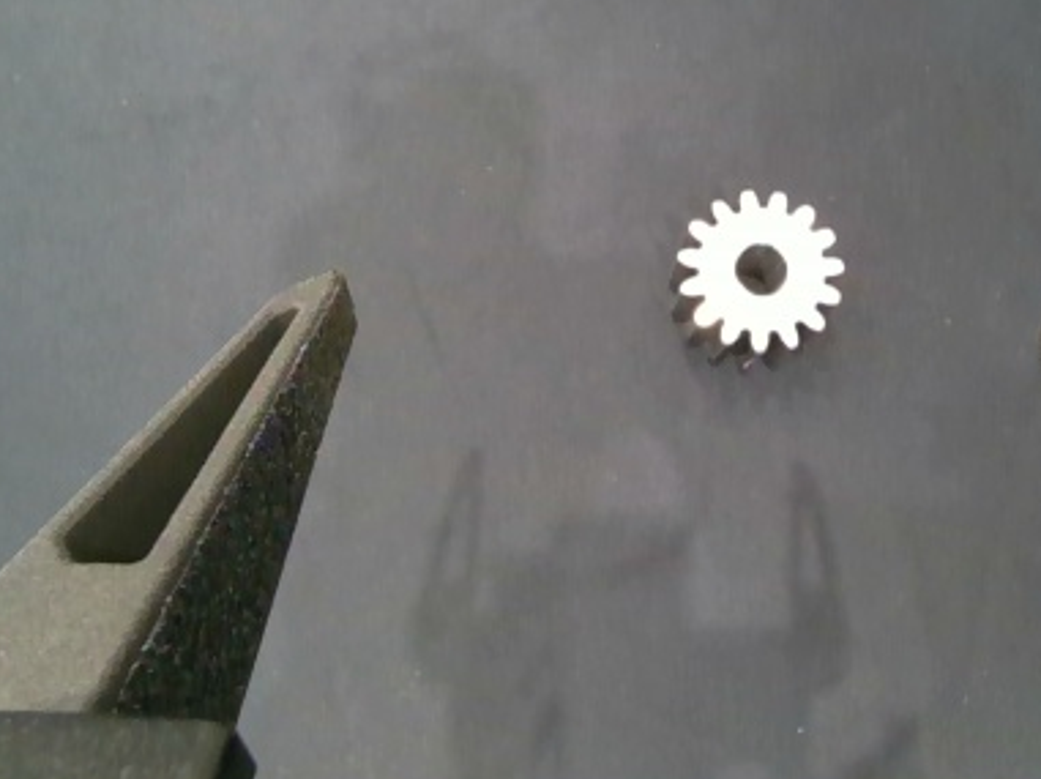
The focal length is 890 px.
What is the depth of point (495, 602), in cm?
27.1
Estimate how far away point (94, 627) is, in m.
0.070
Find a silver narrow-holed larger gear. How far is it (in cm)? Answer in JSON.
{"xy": [752, 285], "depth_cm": 28.6}
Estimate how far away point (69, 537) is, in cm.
7.8
